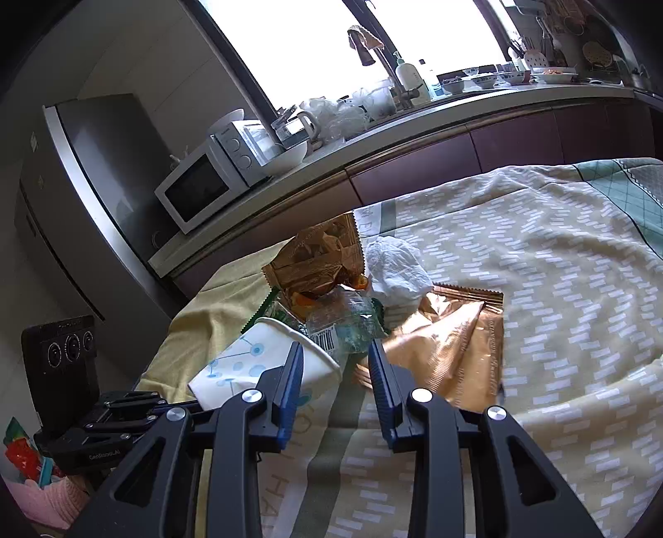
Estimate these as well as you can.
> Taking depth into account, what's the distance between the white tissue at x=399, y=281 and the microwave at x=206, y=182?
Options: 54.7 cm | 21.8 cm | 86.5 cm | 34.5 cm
86.5 cm
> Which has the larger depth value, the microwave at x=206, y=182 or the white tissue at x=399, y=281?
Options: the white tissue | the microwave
the microwave
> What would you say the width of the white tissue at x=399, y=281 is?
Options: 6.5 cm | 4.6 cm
4.6 cm
